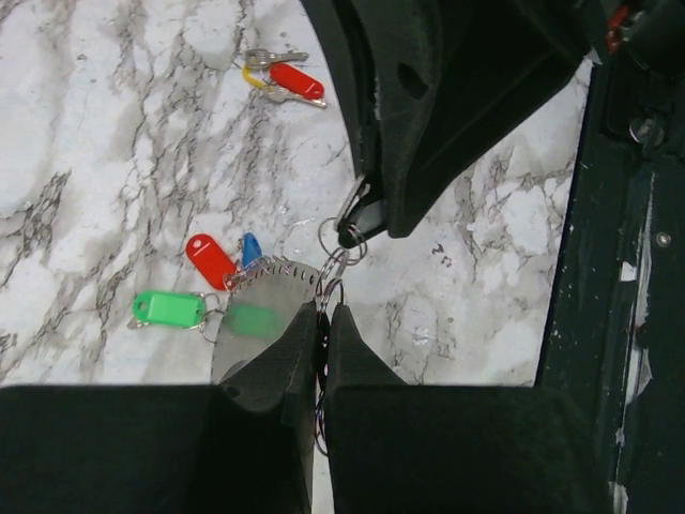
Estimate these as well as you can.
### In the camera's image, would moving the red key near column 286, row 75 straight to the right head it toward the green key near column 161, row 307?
no

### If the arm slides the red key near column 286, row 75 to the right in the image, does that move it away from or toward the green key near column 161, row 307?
away from

